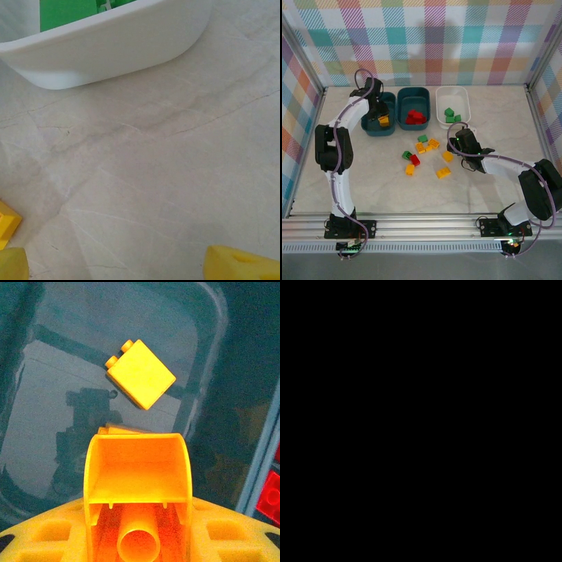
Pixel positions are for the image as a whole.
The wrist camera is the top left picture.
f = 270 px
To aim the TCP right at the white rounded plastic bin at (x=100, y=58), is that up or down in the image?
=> up
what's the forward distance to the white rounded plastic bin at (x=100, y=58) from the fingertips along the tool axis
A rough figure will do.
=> around 0.10 m
